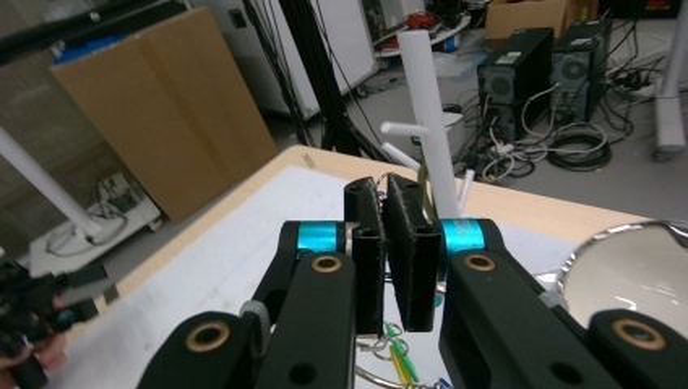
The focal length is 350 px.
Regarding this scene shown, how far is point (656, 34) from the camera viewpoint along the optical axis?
1.737 m

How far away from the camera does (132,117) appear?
1.643 metres

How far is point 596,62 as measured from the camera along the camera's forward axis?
1.375 meters

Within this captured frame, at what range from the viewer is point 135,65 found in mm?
1593

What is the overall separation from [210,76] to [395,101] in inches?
44.28

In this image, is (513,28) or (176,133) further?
(513,28)

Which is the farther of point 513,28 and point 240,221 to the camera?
point 513,28

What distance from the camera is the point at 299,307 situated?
0.058 metres

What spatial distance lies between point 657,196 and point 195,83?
1.973 meters

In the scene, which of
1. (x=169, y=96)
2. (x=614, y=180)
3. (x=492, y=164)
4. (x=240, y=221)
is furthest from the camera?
(x=169, y=96)

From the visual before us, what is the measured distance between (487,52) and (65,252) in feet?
9.413

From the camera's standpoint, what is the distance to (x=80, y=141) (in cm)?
220.6

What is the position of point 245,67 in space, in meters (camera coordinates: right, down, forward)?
(-0.639, -0.828, 2.297)

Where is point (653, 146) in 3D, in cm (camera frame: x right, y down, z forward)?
(114.0, -17.4, 129.1)

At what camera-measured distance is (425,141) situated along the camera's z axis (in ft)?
0.874

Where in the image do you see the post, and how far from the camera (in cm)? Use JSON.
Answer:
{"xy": [430, 146], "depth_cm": 26.8}

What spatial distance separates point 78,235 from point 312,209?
2.082 metres

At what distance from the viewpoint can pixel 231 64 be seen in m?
1.888
